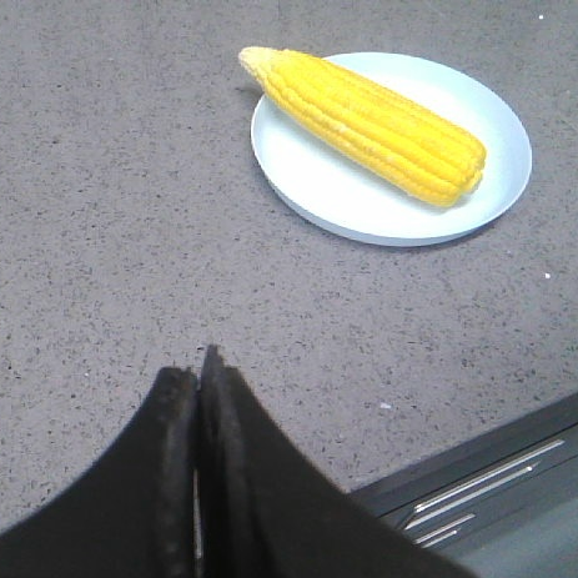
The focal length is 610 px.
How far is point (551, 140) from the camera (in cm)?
43.8
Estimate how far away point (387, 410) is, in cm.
31.8
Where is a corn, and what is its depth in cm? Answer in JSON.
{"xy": [382, 130], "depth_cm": 38.0}
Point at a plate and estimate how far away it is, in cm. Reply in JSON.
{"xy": [327, 187], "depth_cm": 40.7}
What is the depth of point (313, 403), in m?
0.320
